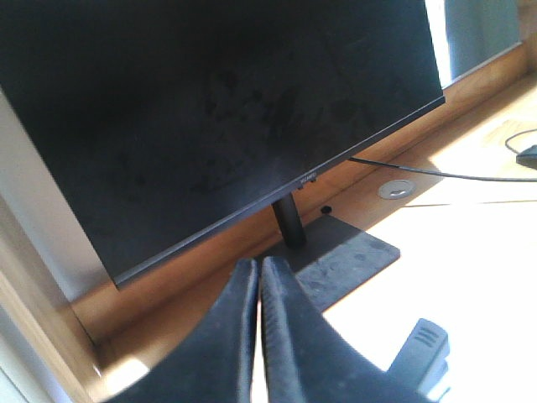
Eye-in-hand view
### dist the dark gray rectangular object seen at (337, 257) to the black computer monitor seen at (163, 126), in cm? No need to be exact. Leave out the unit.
33

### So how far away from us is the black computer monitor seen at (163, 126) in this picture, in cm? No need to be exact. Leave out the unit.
44

